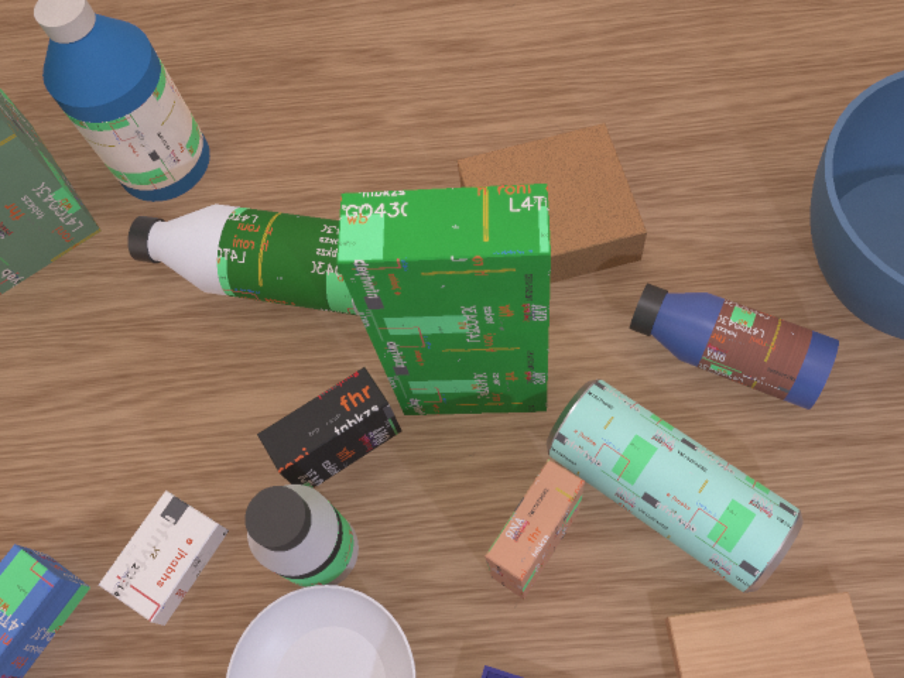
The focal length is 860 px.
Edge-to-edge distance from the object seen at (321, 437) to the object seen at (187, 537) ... 4.7 cm
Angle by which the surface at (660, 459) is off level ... 1°
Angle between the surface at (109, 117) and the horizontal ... 90°
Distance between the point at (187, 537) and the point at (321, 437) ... 10.2 cm
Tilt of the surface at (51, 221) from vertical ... 0°
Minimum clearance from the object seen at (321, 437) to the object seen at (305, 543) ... 1.2 cm
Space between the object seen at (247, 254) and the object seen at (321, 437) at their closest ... 4.4 cm
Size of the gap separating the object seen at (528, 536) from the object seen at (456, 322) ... 5.0 cm
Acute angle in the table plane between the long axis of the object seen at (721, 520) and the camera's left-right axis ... 38°
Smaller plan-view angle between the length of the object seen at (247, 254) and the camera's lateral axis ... 12°
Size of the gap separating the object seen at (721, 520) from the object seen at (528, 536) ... 1.2 cm
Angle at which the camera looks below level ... 66°
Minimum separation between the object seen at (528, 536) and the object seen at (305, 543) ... 7.9 cm
